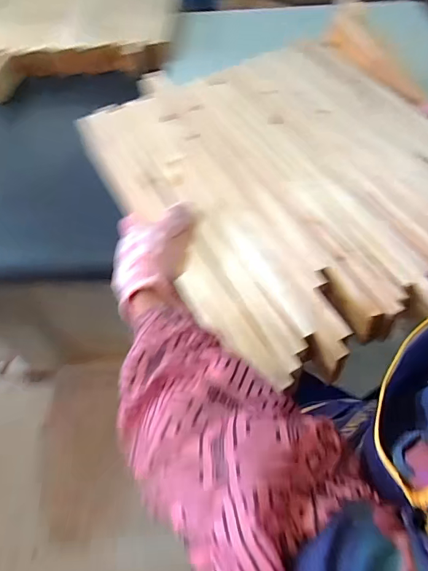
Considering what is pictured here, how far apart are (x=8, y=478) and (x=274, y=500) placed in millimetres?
1491

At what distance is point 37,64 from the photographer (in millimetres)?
950

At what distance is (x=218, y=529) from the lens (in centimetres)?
22.4

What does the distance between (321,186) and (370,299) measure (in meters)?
0.18

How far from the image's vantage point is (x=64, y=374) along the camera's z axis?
1272 millimetres

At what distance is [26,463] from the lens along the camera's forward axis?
1.45 metres

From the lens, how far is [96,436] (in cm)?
126.9

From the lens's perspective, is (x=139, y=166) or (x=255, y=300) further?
(x=139, y=166)

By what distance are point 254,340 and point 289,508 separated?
18.9 cm

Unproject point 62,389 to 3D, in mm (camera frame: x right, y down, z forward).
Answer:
(-446, 306, 1265)

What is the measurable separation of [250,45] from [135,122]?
2.554 ft

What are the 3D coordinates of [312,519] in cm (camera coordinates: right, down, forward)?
(5.2, 12.3, 22.2)

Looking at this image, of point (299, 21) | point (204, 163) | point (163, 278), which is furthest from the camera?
point (299, 21)

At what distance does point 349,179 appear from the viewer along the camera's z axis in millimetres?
531

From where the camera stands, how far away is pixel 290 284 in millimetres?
439

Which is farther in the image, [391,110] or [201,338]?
[391,110]

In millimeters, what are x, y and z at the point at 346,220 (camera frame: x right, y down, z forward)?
(157, -76, 489)

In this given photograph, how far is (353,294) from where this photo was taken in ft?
1.40

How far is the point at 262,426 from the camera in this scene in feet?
0.81

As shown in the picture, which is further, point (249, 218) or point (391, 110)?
point (391, 110)

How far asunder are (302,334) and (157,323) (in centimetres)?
14.0

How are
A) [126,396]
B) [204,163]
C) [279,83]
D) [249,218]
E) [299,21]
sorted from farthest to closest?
[299,21]
[279,83]
[204,163]
[249,218]
[126,396]

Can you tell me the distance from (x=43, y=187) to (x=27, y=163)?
0.06m
